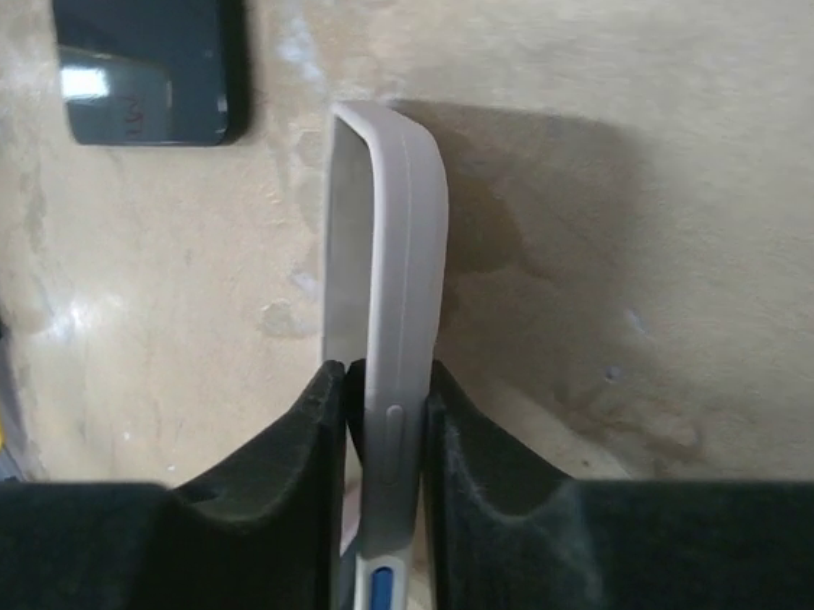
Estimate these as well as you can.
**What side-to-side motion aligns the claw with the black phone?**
About 8.4 cm to the left, I think.

